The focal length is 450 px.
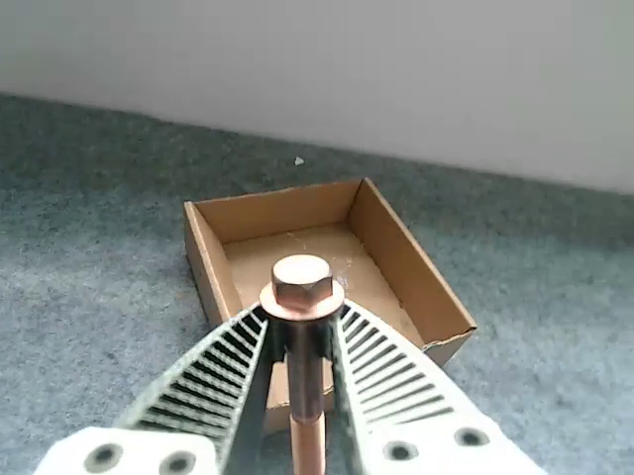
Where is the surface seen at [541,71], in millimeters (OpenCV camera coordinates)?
(212, -157, 424)

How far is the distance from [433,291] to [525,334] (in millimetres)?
105

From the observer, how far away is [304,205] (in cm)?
36.1

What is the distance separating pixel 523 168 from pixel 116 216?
429 millimetres

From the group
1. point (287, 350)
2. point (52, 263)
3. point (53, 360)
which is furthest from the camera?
point (52, 263)

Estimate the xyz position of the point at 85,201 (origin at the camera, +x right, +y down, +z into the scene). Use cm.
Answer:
(-18.6, -2.9, 36.1)

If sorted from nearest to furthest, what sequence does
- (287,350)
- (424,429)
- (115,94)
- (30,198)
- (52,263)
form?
(424,429) → (287,350) → (52,263) → (30,198) → (115,94)

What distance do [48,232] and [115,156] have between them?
3.89 inches

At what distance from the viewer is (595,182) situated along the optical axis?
530 mm

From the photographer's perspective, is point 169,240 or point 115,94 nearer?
point 169,240

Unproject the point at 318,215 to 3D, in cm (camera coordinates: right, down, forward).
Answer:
(0.1, -1.9, 37.9)

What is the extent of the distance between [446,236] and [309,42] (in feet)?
0.714

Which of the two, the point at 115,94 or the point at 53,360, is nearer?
the point at 53,360

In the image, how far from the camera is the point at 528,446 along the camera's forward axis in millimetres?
300

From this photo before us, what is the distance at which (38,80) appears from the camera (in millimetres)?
419

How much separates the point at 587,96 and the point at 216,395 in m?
0.489

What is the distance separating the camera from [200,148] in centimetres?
43.4

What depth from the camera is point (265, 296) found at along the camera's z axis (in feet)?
0.396

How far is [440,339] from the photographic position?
0.319 metres

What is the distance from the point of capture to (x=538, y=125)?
46.8cm

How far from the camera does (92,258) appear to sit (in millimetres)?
327

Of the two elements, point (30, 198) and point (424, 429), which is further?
point (30, 198)

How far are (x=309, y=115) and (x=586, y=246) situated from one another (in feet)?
1.033
